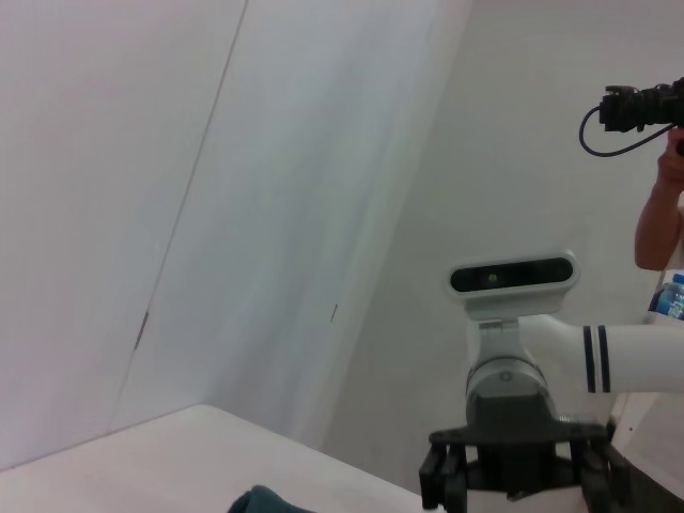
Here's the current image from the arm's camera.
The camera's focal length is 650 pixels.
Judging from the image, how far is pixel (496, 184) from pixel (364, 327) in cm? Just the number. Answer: 52
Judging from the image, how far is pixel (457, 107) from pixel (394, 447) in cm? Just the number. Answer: 93
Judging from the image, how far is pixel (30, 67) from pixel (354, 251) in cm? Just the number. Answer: 101
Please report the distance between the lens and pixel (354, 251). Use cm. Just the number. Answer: 144
